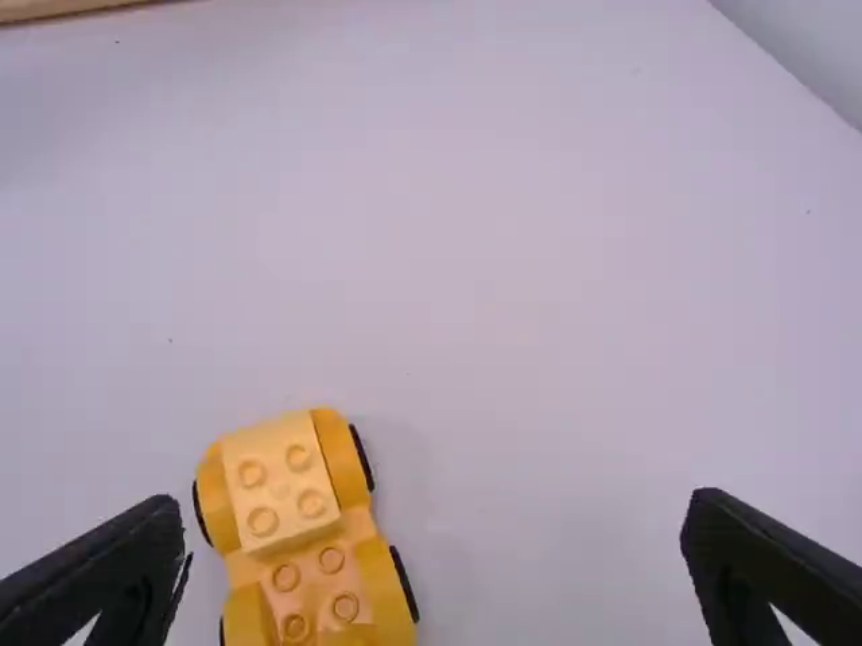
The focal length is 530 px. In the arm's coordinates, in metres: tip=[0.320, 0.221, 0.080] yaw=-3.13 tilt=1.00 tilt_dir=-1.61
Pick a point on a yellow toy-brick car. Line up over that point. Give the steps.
Yellow toy-brick car: pixel (283, 487)
Going straight down, the gripper lands at: (414, 583)
Error right in the picture ≈ -0.044 m
Error up in the picture ≈ 0.026 m
Picture right, in the arm's axes = (cos(yaw), sin(yaw)) = (cos(-3.13), sin(-3.13)) = (-1.000, -0.012)
Picture up, in the arm's axes = (-sin(yaw), cos(yaw)) = (0.012, -1.000)
Move = error right × picture right + error up × picture up = -0.044 × (-1.000, -0.012) + 0.026 × (0.012, -1.000) = (0.044, -0.025) m
New position = tip + move = (0.320, 0.221) + (0.044, -0.025) = (0.364, 0.196) m
Distance to move = √(0.044² + (-0.025)²) = 0.051 m
Already lined up (within 0.02 m)? 0.051 ≥ 0.02, so no
